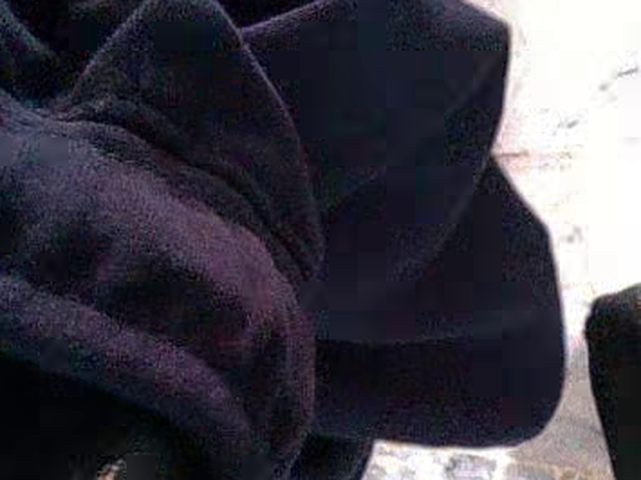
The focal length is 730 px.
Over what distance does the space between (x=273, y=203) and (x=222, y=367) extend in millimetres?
39

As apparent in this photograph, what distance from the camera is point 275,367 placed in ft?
0.267

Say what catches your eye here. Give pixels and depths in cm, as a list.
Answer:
- dark cloth (170, 204): 8.8 cm

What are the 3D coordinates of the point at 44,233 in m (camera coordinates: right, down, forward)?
(-0.027, 0.000, 0.075)

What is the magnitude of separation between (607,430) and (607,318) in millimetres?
15

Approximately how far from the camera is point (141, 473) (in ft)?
0.213

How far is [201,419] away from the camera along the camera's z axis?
70mm

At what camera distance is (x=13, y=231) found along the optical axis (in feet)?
0.244

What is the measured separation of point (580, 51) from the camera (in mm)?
780

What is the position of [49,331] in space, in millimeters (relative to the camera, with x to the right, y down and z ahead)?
(-25, 9, 69)

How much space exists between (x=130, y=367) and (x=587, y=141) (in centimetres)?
75.5

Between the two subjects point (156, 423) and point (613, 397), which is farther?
point (613, 397)

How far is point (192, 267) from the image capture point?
0.254 feet

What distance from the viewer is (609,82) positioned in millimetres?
754

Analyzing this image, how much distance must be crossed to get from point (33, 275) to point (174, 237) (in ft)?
0.048

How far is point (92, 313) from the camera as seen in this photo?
0.072 m

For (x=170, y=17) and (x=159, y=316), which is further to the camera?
(x=170, y=17)

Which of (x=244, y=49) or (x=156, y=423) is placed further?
(x=244, y=49)
